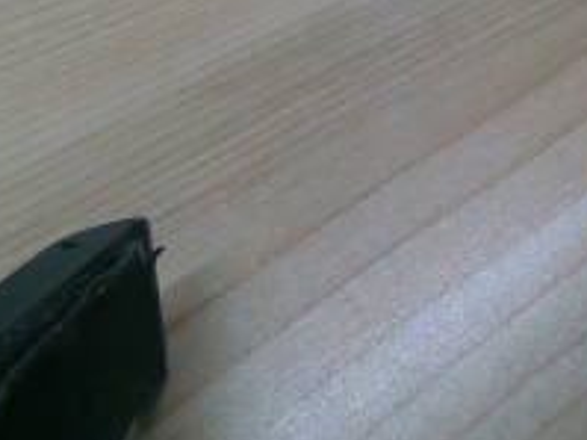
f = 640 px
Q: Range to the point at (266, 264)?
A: 10.7 cm
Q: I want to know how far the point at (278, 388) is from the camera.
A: 9.9 cm
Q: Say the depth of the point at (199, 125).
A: 12.0 cm
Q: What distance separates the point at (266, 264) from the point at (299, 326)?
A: 1.2 cm
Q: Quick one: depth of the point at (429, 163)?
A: 11.0 cm
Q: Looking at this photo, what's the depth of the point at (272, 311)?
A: 10.4 cm
